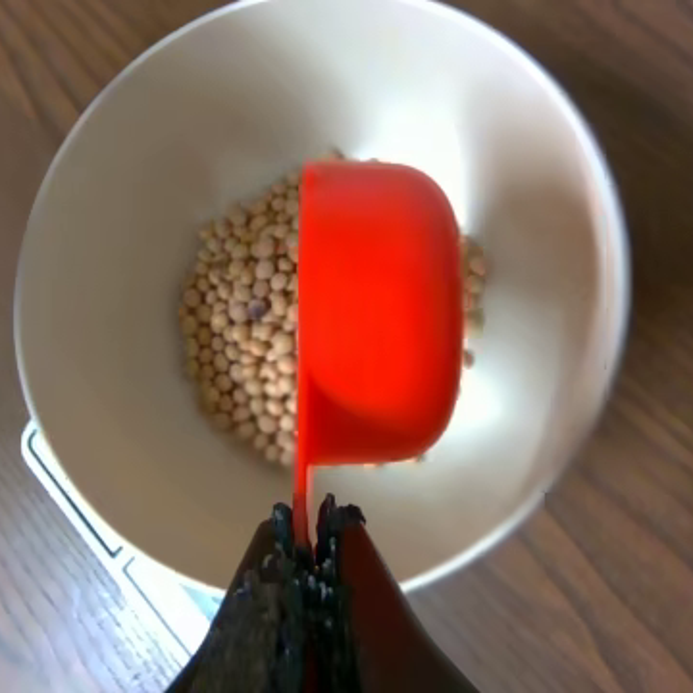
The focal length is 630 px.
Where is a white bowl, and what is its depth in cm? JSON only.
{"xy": [287, 77], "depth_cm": 20.1}
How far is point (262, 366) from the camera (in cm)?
22.4
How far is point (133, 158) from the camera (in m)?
0.20
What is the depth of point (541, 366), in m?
0.18
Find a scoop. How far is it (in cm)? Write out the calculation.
Position in the image: (382, 320)
Edge pixels: (298, 352), (460, 356)
Apparent size = √((460 − 298)² + (356 − 352)²) = 162 px
True size ≈ 2.6 cm
Distance = focal length × true size / apparent size = 630 × 2.6 / 162 = 10.1 cm
